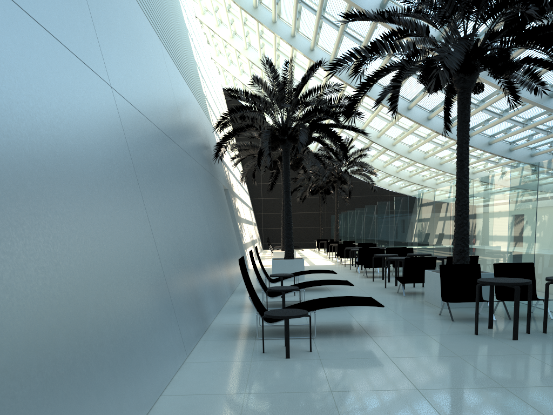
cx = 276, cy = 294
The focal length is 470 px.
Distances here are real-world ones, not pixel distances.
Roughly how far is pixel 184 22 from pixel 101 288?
16921mm

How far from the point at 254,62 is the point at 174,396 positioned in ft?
82.3

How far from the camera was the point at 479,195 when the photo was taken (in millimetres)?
11060

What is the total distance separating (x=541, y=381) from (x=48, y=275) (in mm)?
4459

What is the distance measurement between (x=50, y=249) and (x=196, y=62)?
1767 centimetres

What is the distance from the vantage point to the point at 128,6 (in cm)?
758

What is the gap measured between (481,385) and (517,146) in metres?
18.5

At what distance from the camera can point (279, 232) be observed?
3937cm

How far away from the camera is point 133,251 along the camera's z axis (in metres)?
4.72

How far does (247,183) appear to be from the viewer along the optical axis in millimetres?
38861

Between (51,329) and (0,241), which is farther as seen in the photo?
(51,329)

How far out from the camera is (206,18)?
2525 cm

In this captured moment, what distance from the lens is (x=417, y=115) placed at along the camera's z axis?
2009 cm

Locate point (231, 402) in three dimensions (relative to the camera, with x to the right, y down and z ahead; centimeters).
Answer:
(-40, 97, 426)

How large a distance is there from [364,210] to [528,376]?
70.4ft

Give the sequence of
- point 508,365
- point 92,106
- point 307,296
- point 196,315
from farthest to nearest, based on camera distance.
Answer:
point 307,296 > point 196,315 > point 508,365 > point 92,106

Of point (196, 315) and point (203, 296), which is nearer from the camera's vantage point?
point (196, 315)

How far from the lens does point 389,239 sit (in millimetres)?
20004

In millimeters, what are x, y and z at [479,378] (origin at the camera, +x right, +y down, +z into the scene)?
(2053, 841, 4754)

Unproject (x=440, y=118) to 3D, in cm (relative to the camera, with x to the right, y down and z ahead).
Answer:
(706, -758, 2022)

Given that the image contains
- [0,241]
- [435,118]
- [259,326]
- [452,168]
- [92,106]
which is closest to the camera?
[0,241]

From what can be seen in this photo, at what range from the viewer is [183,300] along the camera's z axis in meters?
6.39

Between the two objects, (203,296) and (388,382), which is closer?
(388,382)
